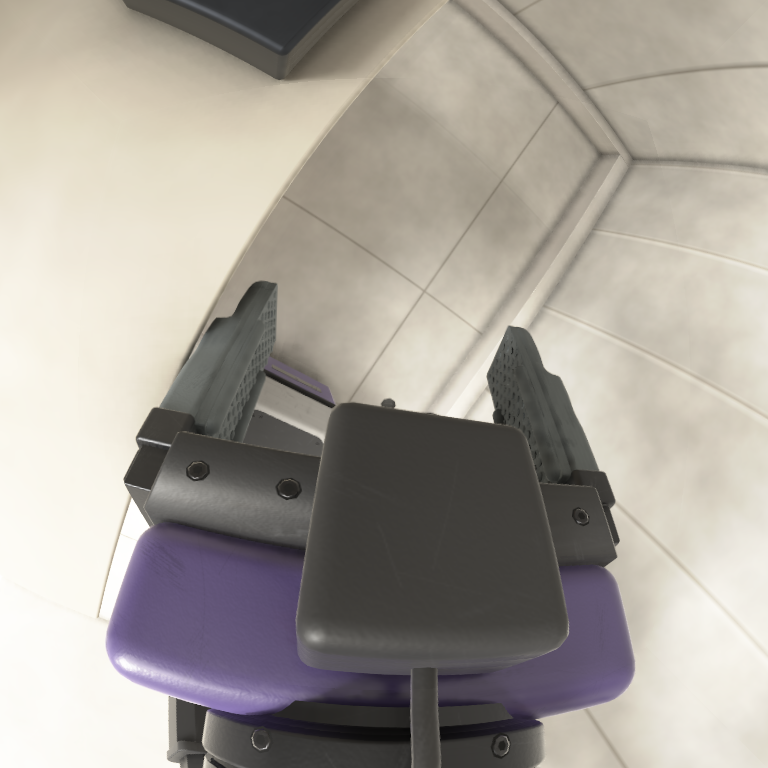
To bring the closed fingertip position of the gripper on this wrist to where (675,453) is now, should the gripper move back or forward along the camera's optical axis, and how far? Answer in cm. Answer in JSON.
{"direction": "forward", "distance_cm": 42.6}

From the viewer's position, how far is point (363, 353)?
1064 millimetres

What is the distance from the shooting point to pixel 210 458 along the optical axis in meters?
0.069

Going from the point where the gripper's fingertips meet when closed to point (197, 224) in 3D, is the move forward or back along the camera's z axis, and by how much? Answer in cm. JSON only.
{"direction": "back", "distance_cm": 6.3}

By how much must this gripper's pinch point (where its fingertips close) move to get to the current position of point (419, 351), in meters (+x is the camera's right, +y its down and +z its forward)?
(0.099, -0.072, 0.955)

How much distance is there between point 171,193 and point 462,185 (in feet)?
3.335

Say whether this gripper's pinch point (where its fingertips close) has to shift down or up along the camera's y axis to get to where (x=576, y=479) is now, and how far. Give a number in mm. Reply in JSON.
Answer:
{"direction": "down", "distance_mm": 47}

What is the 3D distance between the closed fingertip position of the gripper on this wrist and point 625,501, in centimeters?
70.9

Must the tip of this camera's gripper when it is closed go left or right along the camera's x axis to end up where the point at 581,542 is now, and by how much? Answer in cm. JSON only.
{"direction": "right", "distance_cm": 3.8}

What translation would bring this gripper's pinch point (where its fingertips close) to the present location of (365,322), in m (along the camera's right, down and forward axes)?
(-0.052, -0.142, 0.872)

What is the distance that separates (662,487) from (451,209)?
835mm

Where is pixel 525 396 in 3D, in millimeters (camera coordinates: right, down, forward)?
(46, 4, 122)

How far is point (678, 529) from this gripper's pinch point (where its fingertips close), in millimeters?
688

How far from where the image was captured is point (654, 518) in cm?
56.5

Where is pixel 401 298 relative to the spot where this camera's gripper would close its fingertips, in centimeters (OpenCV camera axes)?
(4.5, -20.8, 87.3)

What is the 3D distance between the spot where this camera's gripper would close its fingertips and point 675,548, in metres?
0.687

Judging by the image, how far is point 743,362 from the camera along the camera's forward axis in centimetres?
51.6

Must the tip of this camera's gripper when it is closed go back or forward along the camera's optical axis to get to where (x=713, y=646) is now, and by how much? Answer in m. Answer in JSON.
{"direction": "forward", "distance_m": 0.199}

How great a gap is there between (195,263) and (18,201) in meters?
0.066

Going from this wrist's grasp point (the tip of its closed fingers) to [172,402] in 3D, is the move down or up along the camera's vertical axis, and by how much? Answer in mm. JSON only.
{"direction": "down", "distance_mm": 26}
